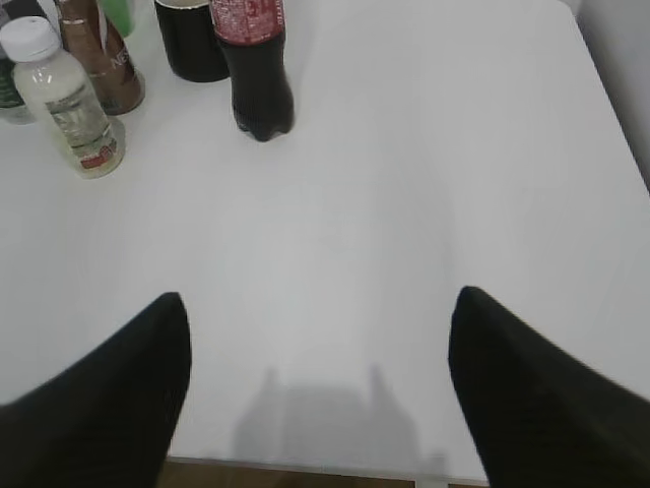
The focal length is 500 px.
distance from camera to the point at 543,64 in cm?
Looks like 55.3 centimetres.
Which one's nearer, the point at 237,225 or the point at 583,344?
The point at 583,344, it seems.
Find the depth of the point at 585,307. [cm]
About 36.9 centimetres.
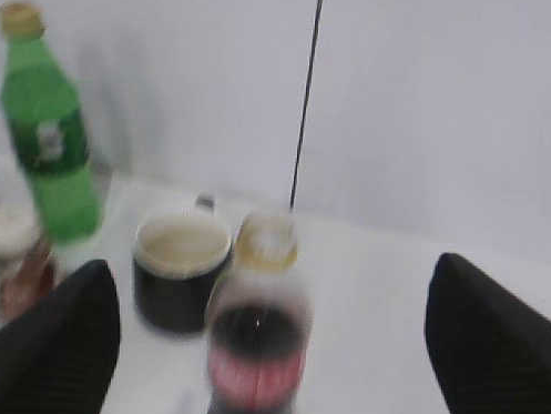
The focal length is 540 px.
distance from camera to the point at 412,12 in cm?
Looks like 41.4 centimetres.
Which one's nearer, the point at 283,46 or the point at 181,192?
The point at 283,46, it seems.
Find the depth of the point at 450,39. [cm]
About 41.9 centimetres.
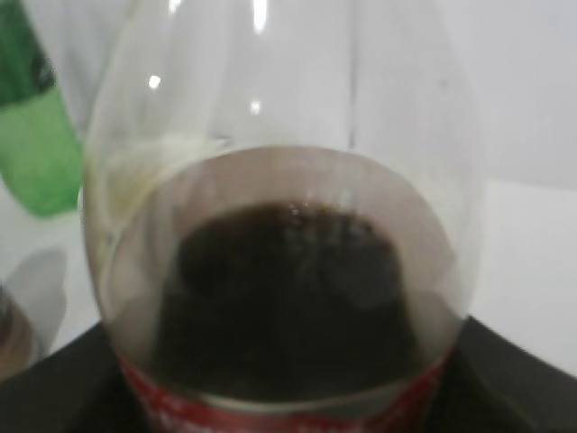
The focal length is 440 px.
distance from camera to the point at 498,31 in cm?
Looks like 32.7 centimetres.
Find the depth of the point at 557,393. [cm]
About 6.2 centimetres.
